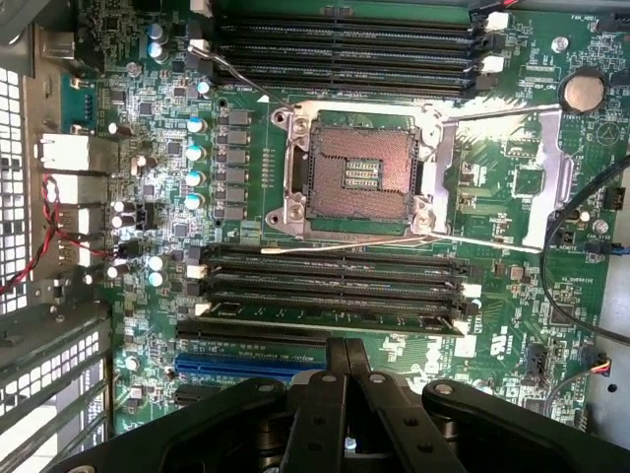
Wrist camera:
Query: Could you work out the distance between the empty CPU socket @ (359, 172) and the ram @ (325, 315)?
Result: 8.1cm.
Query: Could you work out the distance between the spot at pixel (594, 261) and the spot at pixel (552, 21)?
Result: 13.1cm.
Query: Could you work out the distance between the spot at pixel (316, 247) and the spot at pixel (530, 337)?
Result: 13.5cm.
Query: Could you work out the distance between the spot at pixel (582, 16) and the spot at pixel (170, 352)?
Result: 29.4cm.
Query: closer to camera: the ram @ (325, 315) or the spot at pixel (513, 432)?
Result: The spot at pixel (513, 432).
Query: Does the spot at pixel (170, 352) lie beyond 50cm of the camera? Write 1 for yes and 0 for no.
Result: 0
